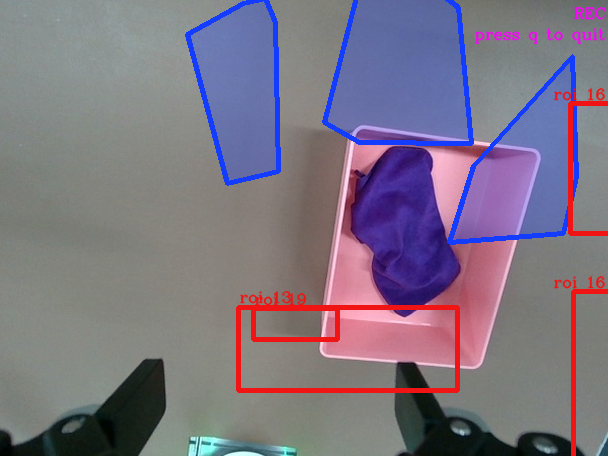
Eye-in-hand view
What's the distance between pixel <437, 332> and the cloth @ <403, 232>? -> 7.6 in
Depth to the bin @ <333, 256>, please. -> 21.0 in
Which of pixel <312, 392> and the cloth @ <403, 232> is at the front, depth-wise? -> the cloth @ <403, 232>
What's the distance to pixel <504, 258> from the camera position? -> 21.0 in
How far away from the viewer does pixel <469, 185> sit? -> 23.4 in
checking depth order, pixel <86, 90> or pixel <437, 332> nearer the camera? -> pixel <86, 90>
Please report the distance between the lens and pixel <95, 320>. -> 25.2 in
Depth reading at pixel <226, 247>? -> 24.0 in
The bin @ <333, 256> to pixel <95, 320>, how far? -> 16.1 in
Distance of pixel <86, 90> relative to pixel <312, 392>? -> 23.3 in
